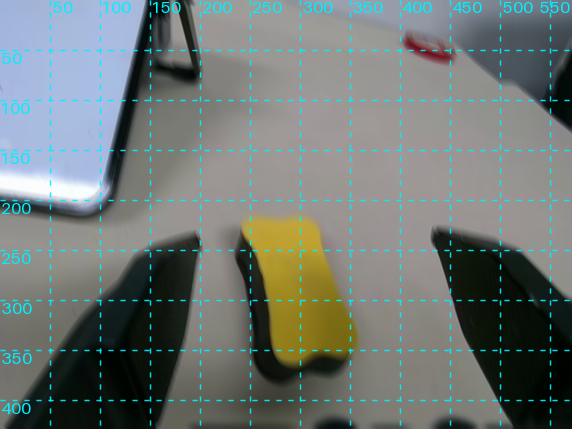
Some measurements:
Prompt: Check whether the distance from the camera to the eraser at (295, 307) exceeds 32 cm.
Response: No.

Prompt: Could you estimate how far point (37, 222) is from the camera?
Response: Approx. 14.6 cm.

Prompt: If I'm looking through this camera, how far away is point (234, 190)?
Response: Approx. 19.2 cm.

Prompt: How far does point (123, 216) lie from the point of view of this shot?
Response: Approx. 16.0 cm.

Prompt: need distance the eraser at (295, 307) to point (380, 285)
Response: Approx. 5.3 cm.

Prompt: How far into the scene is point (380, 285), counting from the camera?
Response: Approx. 16.2 cm.

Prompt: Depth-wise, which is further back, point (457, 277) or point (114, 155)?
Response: Point (114, 155).

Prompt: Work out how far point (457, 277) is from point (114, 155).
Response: Approx. 14.4 cm.

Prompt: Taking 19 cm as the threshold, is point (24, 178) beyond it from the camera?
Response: No.

